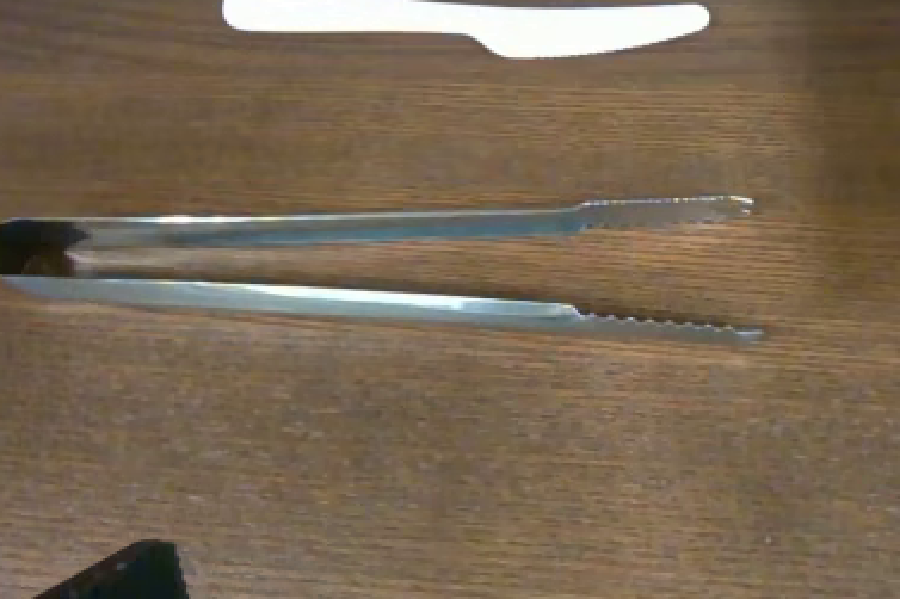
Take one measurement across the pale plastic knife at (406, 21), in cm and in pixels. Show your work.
Actual size ≈ 16.9 cm
Endpoints: (222, 12), (678, 35)
Size in the image = √((678 - 222)² + (35 - 12)²) = 457 px
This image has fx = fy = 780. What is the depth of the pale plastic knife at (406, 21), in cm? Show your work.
Depth = focal length · actual size / size in the image = 780 · 16.9 / 457 = 28.8 cm
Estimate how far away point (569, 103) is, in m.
0.251
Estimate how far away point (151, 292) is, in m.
0.234
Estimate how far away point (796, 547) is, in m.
0.184
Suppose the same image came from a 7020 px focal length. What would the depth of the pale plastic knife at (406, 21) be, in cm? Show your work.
Depth = focal length · actual size / size in the image = 7020 · 16.9 / 457 = 259.6 cm
